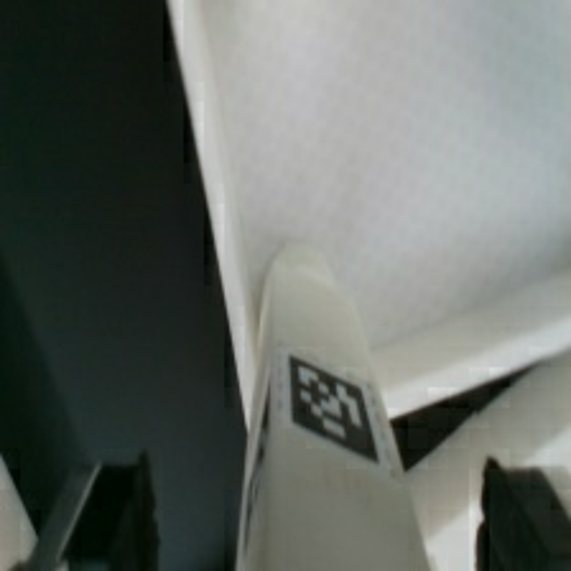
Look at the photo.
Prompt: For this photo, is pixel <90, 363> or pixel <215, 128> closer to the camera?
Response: Pixel <215, 128>, by the look of it.

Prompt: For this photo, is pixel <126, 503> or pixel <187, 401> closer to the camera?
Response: Pixel <126, 503>, by the look of it.

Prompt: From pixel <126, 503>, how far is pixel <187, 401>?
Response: It comes to 11.1 cm.

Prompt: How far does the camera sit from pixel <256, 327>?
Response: 16.7 cm.

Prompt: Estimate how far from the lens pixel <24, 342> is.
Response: Maybe 18.1 cm.

